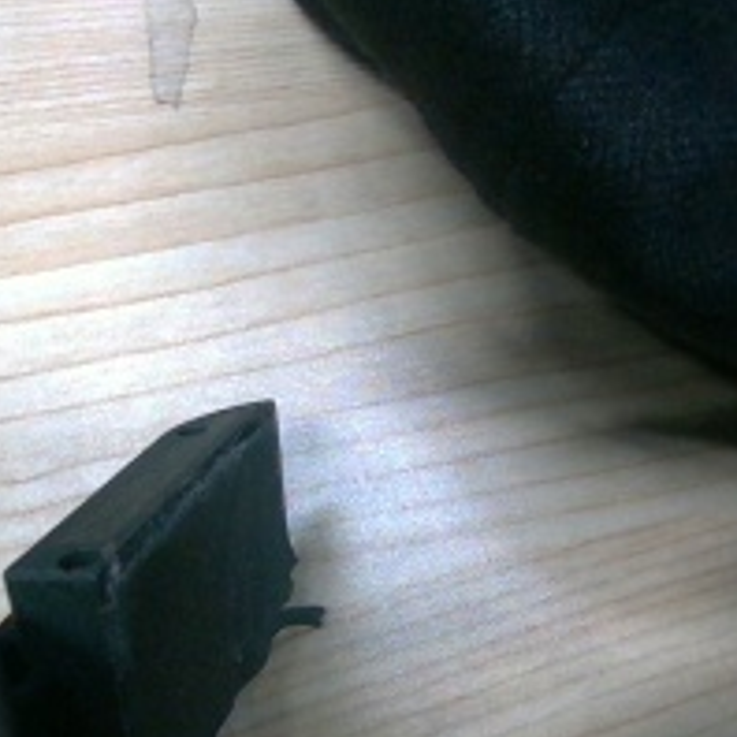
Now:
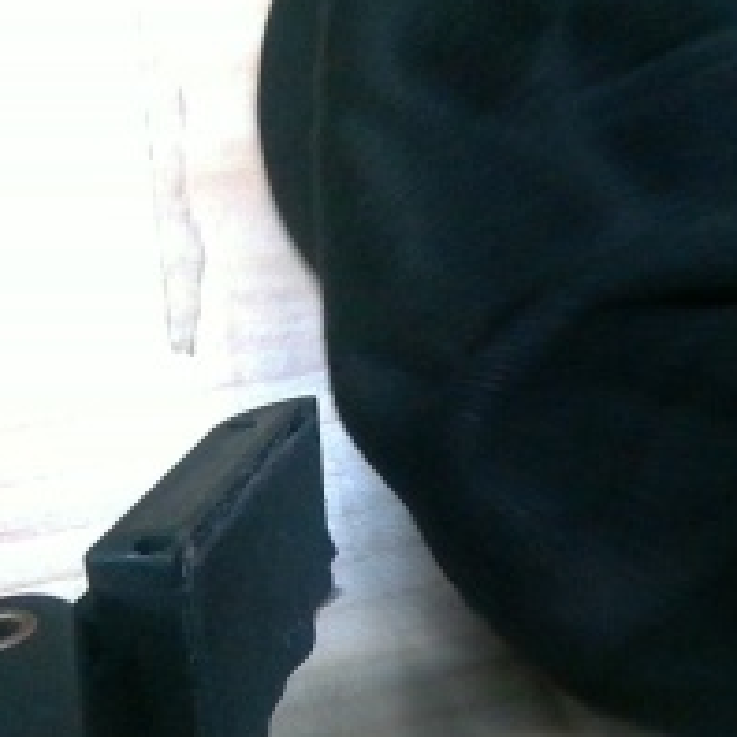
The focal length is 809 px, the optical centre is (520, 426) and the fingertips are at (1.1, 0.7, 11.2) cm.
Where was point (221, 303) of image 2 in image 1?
[212, 59]
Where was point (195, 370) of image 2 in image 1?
[180, 121]
